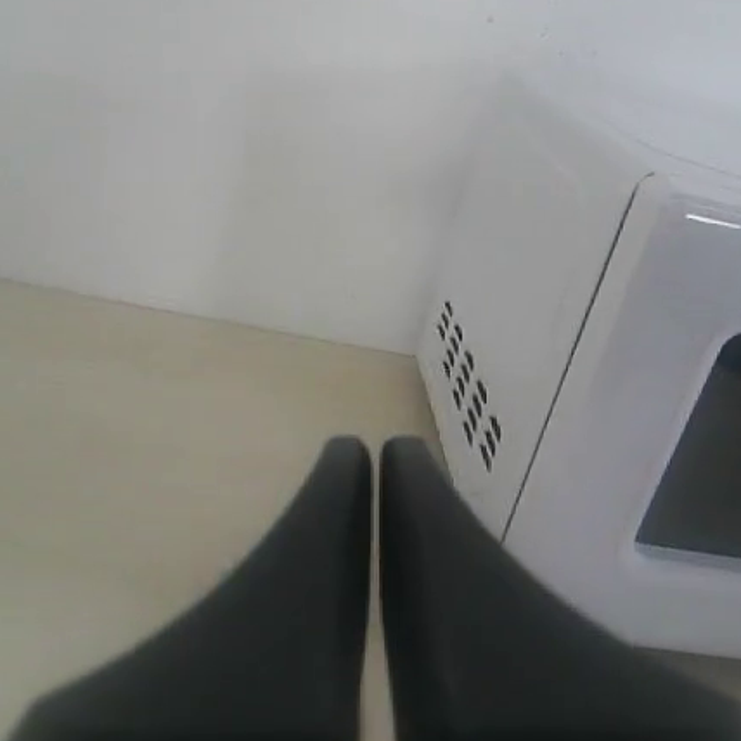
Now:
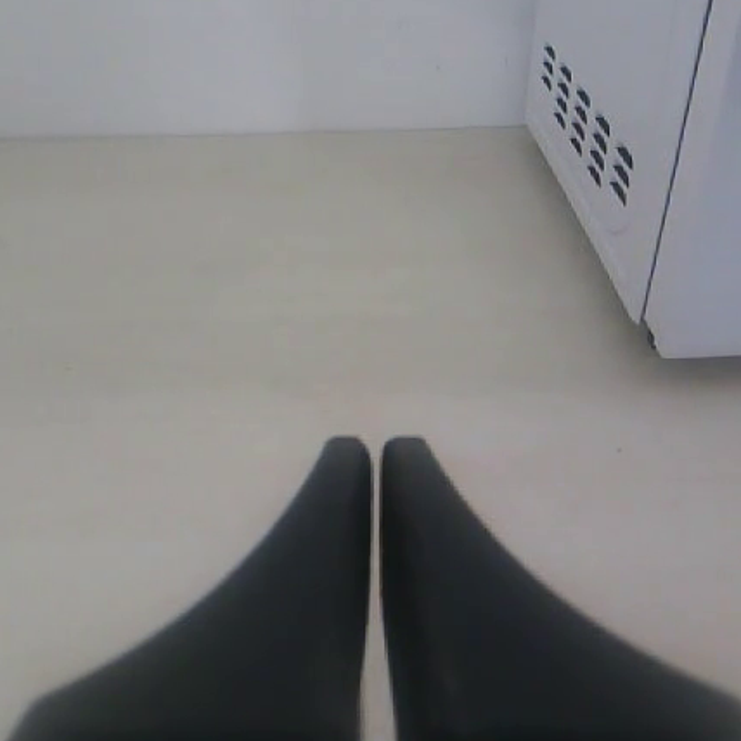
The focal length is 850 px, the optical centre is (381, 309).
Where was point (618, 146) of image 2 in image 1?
[491, 415]
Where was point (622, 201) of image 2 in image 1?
[486, 466]
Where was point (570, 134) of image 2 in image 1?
[453, 386]
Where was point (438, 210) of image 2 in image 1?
[322, 427]
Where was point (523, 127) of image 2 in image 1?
[413, 358]
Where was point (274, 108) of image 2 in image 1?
[189, 294]
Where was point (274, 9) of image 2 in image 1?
[211, 212]
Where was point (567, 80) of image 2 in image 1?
[458, 338]
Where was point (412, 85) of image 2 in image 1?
[322, 303]
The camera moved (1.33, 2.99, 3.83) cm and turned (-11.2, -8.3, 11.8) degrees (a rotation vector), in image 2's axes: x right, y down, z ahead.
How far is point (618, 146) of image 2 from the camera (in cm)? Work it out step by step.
Same point in image 1: (491, 415)
Lens distortion: small
Corrected for the turn = (491, 415) rotated by (11.2, 8.3, -11.8) degrees = (621, 211)
Parallax in y = 211 - 146 = 65 px
Pixels from centre = 211 - 309 = -98 px
Depth = (focal length · move down - pixels from centre · move ahead) / parallax = (850 · 2.99 - (-98) · 3.83) / 65 = (2541.5 - (-375.34)) / 65 = 2916.84 / 65 = 44.9 cm
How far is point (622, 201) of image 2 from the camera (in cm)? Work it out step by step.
Same point in image 1: (486, 466)
Lens distortion: small
Corrected for the turn = (486, 466) rotated by (11.2, 8.3, -11.8) degrees = (625, 263)
Parallax in y = 263 - 201 = 62 px
Pixels from centre = 263 - 309 = -46 px
Depth = (focal length · move down - pixels from centre · move ahead) / parallax = (850 · 2.99 - (-46) · 3.83) / 62 = (2541.5 - (-176.18)) / 62 = 2717.68 / 62 = 43.8 cm
